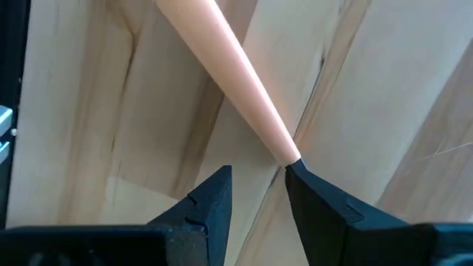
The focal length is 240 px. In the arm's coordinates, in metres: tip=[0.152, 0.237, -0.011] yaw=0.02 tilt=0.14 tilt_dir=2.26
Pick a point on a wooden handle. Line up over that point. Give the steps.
Wooden handle: at (194, 15)
Going straight down, the gripper lands at: (264, 174)
Gap right in the picture ≈ -0.024 m
Gap up in the picture ≈ 0.062 m
Picture right, in the arm's axes = (cos(yaw), sin(yaw)) = (cos(0.02), sin(0.02)) = (1.000, 0.020)
Picture up, in the arm's axes = (-sin(yaw), cos(yaw)) = (-0.020, 1.000)
Move = gap right × picture right + gap up × picture up = -0.024 × (1.000, 0.020) + 0.062 × (-0.020, 1.000) = (-0.025, 0.062) m
Target = tip + move = (0.152, 0.237) + (-0.025, 0.062) = (0.127, 0.299) m
Distance to move = √((-0.025)² + 0.062²) = 0.067 m
Lined up already (within 0.02 m)? 0.067 ≥ 0.02, so no
